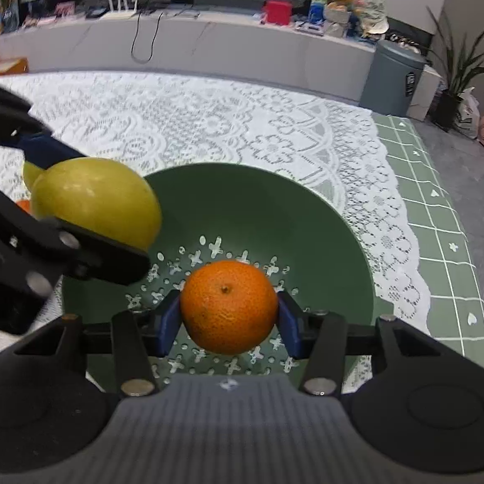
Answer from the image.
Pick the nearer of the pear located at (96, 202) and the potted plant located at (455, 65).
the pear
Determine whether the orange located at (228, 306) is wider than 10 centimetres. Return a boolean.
false
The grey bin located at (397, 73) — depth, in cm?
110.7 centimetres
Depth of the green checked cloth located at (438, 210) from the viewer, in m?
0.356 metres
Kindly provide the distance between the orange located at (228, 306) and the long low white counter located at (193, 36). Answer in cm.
159.4 centimetres
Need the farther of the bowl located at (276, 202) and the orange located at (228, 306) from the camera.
the bowl
